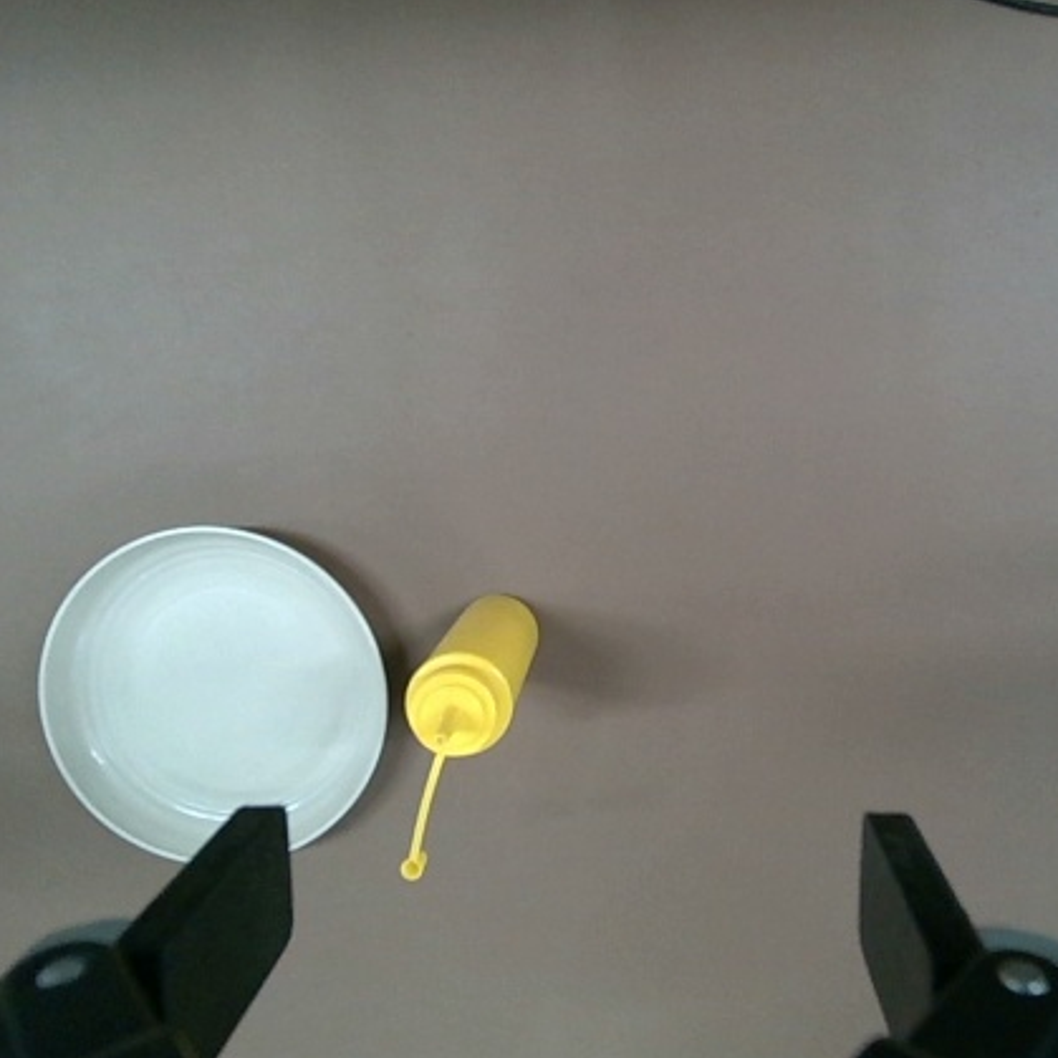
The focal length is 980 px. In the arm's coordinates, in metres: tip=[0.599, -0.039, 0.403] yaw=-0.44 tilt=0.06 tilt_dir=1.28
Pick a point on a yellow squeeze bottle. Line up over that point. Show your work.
Yellow squeeze bottle: pixel (465, 690)
Going straight down, the gripper lands at: (629, 543)
Gap right in the picture ≈ -0.069 m
Gap up in the picture ≈ -0.044 m
Picture right, in the arm's axes = (cos(yaw), sin(yaw)) = (cos(-0.44), sin(-0.44)) = (0.905, -0.426)
Picture up, in the arm's axes = (-sin(yaw), cos(yaw)) = (0.426, 0.905)
Move = gap right * picture right + gap up * picture up = -0.069 * (0.905, -0.426) + (-0.044) * (0.426, 0.905) = (-0.081, -0.010) m
New position = tip + move = (0.599, -0.039) + (-0.081, -0.010) = (0.518, -0.049) m
Length of the move = sqrt((-0.081)^2 + (-0.010)^2) = 0.082 m
Lined up before the move (within 0.02 m)? 0.082 >= 0.02, so no
